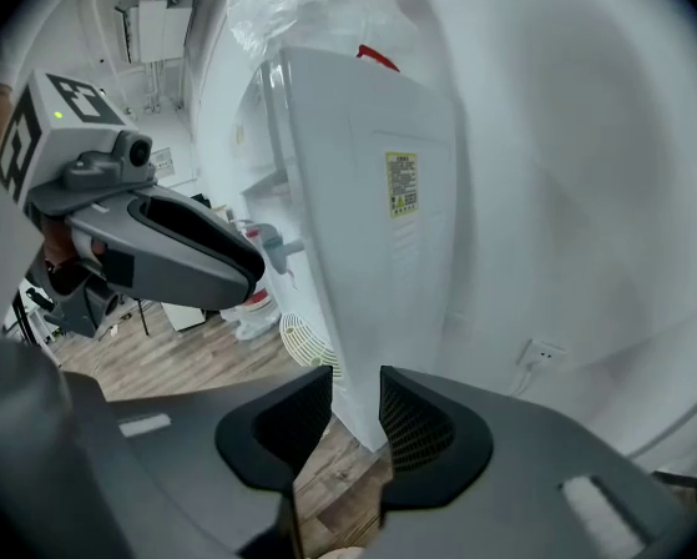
Need the camera-distance difference: the small white fan located at (297,340) minus the point at (523,242).
[A] 0.059 m
[B] 0.111 m
-> B
When you look at this picture and think about how far things are from the camera, which would you say is nearer, the point at (190,332) or the point at (443,354)?
[A] the point at (443,354)
[B] the point at (190,332)
-> A
please estimate depth for the point at (326,305)
[A] 0.172 m
[B] 0.451 m
[C] 0.106 m
[D] 0.278 m
-> A
what is distance of the point at (191,340) to the camera
[A] 0.659 m
[B] 1.036 m
-> B
I'm checking: the point at (369,120) further than 0.09 m from the camera?
[A] Yes
[B] No
-> A
Is the point at (499,267) nearer than 0.47 m to the camera or not?
[A] Yes
[B] No
-> A
Between the point at (191,340) and the small white fan located at (297,340), what's the distance?
[A] 2.592 m
[B] 1.214 m
[C] 3.787 m
[D] 1.774 m
-> B
